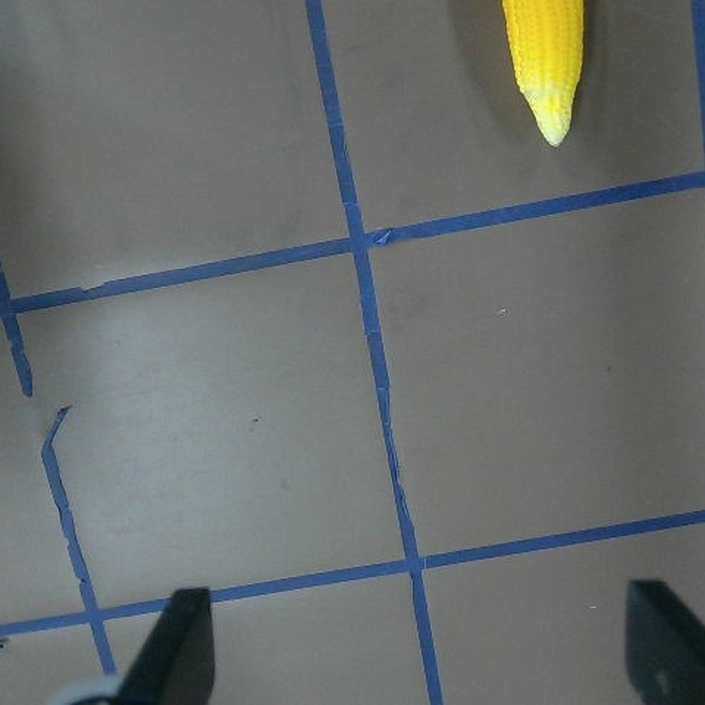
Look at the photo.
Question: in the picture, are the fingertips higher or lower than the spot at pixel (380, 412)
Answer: lower

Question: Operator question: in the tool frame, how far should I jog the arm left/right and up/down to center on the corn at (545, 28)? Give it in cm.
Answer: right 8.8 cm, up 21.7 cm

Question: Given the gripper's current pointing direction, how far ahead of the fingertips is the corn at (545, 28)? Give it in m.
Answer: 0.248 m

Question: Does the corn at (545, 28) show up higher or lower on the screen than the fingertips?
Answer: higher

